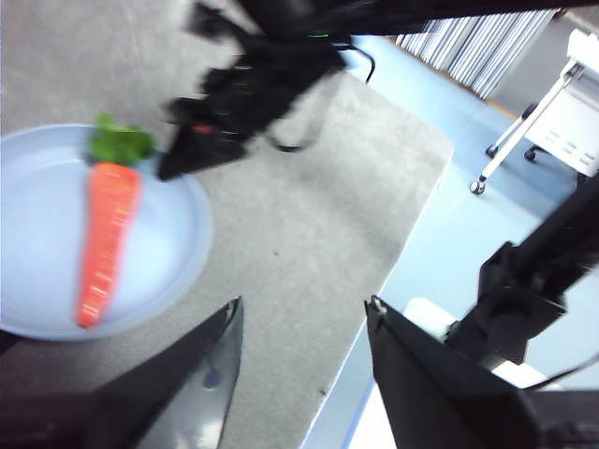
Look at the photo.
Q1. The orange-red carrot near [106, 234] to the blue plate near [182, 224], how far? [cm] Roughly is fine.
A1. The real-world distance between the orange-red carrot near [106, 234] and the blue plate near [182, 224] is approximately 8 cm.

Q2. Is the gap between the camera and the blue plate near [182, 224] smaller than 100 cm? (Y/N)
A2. Y

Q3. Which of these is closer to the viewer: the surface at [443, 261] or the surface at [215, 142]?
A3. Between the surface at [443, 261] and the surface at [215, 142], the one more in the foreground is the surface at [215, 142].

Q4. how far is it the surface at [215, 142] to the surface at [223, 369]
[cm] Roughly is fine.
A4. Measured point to point, the surface at [215, 142] and the surface at [223, 369] are 30 cm apart.

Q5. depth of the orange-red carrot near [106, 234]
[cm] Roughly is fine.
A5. In this image, the depth of the orange-red carrot near [106, 234] is roughly 39 cm.

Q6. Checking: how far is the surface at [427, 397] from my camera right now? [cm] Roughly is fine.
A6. The surface at [427, 397] is at a depth of 9 cm.

